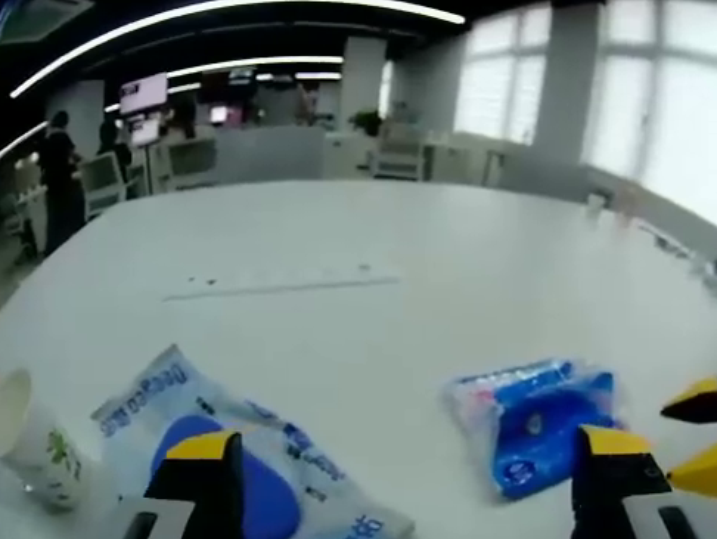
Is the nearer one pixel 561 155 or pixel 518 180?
pixel 561 155

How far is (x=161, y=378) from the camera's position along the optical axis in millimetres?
197

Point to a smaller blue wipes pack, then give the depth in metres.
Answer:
(539,420), 0.180 metres

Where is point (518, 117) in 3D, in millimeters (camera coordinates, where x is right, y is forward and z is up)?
(1595, 2690, 1644)

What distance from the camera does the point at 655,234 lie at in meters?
0.904

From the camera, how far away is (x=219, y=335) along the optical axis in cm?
27.9

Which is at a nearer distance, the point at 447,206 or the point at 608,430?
the point at 608,430

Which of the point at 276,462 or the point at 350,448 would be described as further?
the point at 350,448

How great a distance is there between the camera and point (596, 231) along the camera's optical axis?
2.382 feet

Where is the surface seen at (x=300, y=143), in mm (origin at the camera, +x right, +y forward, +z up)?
(-239, 1157, 495)

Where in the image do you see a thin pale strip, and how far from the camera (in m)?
(286, 285), 0.365 m

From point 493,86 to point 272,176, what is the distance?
3.180m

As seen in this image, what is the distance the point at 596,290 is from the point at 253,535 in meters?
0.537

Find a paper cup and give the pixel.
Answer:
[22,433]

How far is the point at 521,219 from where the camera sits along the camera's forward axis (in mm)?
701

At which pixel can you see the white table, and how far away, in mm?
(384, 335), 291 mm

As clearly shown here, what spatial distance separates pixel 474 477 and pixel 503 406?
2.06 inches

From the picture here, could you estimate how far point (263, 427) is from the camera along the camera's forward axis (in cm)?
18.7

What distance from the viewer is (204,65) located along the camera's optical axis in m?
3.908

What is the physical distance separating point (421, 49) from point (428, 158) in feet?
10.428

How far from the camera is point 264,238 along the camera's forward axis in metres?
0.495
